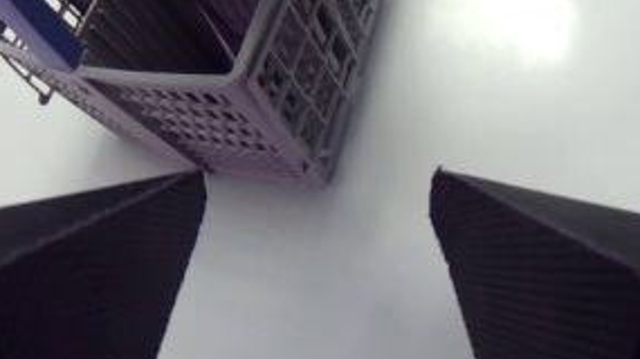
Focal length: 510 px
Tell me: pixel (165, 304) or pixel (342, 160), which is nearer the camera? pixel (165, 304)
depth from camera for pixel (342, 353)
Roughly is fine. 0.23 m
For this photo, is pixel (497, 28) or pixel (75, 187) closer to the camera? pixel (497, 28)
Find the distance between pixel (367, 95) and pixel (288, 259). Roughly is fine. 0.09 m
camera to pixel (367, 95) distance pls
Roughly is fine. 0.26 m
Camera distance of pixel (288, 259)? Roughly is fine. 0.25 m
